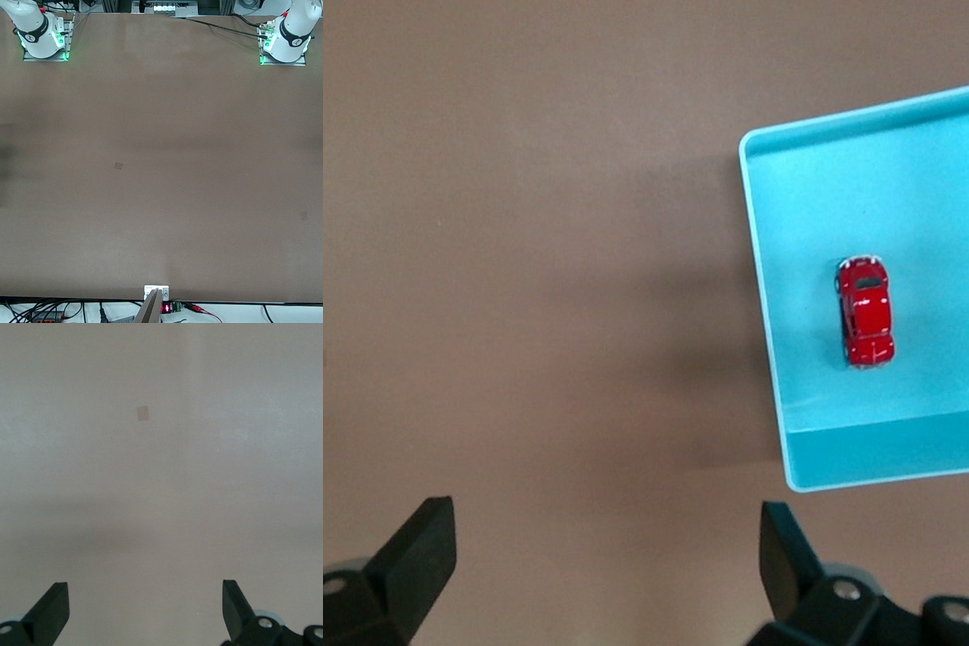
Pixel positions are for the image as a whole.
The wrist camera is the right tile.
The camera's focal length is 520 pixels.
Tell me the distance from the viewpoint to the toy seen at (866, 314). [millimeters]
494 mm
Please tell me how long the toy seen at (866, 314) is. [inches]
4.1 in
